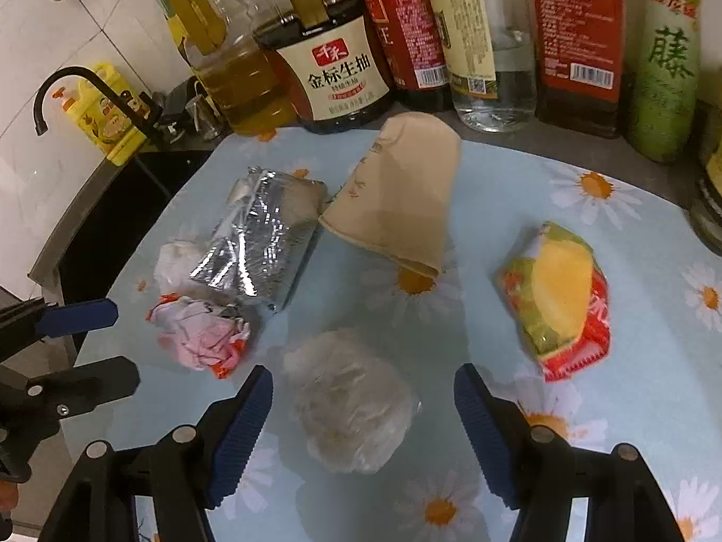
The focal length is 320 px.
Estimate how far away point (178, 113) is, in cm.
44.2
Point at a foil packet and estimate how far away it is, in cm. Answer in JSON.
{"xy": [263, 234], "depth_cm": 16.3}
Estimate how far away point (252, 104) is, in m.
0.288
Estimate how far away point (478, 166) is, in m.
0.194
